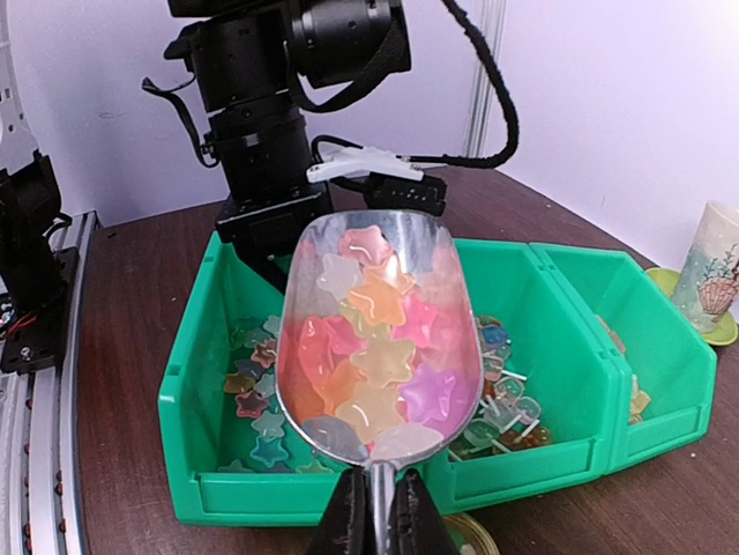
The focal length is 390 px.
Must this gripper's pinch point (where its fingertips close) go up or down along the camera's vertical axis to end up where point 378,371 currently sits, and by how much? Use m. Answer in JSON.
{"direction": "up", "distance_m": 0.027}

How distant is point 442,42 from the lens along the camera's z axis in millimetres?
627

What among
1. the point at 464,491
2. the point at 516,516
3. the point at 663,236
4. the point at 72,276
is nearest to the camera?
the point at 464,491

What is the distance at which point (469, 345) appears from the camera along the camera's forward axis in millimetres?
112

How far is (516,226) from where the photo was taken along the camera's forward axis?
1.747 ft

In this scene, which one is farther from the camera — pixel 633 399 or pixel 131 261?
pixel 131 261

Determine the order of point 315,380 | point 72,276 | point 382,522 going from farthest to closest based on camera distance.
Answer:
point 72,276 > point 315,380 > point 382,522

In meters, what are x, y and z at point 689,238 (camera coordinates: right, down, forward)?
(0.458, -0.053, 0.442)

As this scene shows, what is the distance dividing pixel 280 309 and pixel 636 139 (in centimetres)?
55.8

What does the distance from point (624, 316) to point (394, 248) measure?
287 millimetres

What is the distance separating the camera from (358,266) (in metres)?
0.13

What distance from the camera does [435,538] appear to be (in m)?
0.06

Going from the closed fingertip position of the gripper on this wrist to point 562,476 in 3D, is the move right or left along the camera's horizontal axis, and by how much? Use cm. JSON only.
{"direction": "right", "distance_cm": 10.4}

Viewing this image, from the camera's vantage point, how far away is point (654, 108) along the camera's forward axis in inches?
17.28

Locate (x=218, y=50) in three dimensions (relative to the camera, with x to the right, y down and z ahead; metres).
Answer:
(-0.085, -0.122, 0.178)

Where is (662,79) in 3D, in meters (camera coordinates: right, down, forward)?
(0.415, -0.283, 0.412)

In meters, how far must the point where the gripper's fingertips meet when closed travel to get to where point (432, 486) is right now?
0.09

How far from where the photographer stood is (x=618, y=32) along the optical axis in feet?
1.46

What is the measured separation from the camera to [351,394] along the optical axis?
10.2 centimetres

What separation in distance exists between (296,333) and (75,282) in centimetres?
39.2

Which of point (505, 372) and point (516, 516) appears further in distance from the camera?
point (505, 372)

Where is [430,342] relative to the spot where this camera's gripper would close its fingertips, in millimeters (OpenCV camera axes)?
(14, -35, 22)

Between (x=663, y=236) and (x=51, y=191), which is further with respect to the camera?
(x=663, y=236)

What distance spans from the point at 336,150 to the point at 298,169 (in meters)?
0.04

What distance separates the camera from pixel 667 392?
0.25 metres

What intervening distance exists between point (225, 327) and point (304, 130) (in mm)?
141

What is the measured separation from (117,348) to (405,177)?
27.9 centimetres
